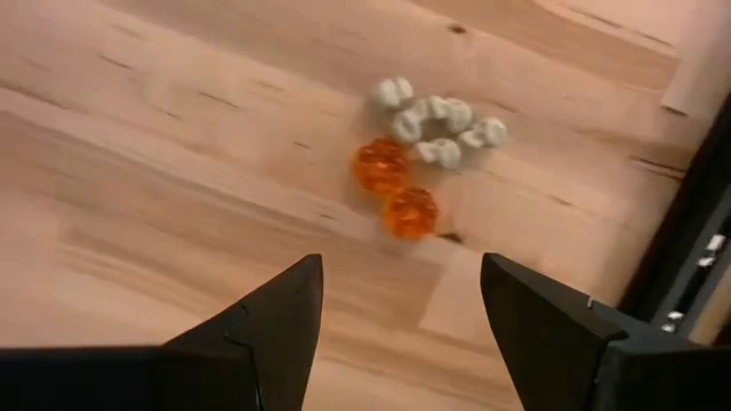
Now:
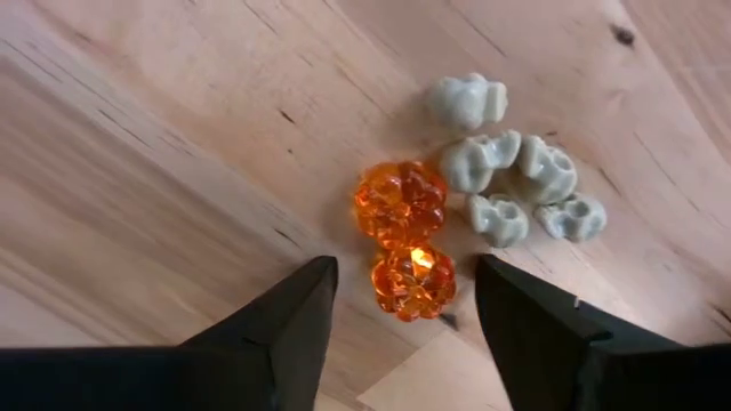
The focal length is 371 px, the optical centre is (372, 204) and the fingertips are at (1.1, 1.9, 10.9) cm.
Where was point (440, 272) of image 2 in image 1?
[421, 197]
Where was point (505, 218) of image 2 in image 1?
[440, 147]
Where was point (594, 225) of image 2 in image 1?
[497, 130]
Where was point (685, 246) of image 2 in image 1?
[580, 125]
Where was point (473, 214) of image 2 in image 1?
[421, 152]
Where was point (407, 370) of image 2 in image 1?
[443, 289]
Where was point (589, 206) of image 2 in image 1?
[487, 121]
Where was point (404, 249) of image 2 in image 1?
[392, 190]
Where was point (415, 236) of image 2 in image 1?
[395, 181]
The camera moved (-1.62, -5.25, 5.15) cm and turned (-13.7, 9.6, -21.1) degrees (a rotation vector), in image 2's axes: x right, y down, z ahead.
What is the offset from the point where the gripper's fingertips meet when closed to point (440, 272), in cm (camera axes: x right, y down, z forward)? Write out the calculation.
In image 1: (421, 197)
Lens distortion: small
With the camera's turn undone = (421, 197) rotated by (13.7, -9.6, 21.1) degrees = (376, 116)
Shift in y = 116 - 272 = -156 px
Pixels from centre = 116 - 204 = -88 px
Depth = (focal length * move down - pixels from centre * move ahead) / shift = (371 * (-5.25) - (-88) * 5.15) / (-156) = (-1947.75 - (-453.2)) / (-156) = -1494.55 / (-156) = 9.6 cm
Right of the camera = (x - centre x) * depth / focal length = (440 - 372) * 9.6 / 371 = 1.8 cm
Down from the camera = (y - centre y) * depth / focal length = (272 - 204) * 9.6 / 371 = 1.8 cm
Offset = (right, down, depth) - fingertips = (1.8, 1.8, 9.6) - (1.1, 1.9, 10.9) = (0.7, -0.1, -1.3) cm
If I closed now, would that point be between the fingertips? yes
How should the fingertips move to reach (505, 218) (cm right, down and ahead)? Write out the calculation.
In image 1: (440, 147)
Lens distortion: small
With the camera's turn undone = (440, 147) rotated by (13.7, -9.6, 21.1) degrees = (413, 74)
Shift in y = 74 - 218 = -144 px
Pixels from centre = 74 - 204 = -130 px
Depth = (focal length * move down - pixels from centre * move ahead) / shift = (371 * (-5.25) - (-130) * 5.15) / (-144) = (-1947.75 - (-669.5)) / (-144) = -1278.25 / (-144) = 8.9 cm
Right of the camera = (x - centre x) * depth / focal length = (505 - 372) * 8.9 / 371 = 3.2 cm
Down from the camera = (y - centre y) * depth / focal length = (218 - 204) * 8.9 / 371 = 0.3 cm
Offset = (right, down, depth) - fingertips = (3.2, 0.3, 8.9) - (1.1, 1.9, 10.9) = (2.1, -1.6, -2.0) cm
If I closed now, would that point be between the fingertips? no
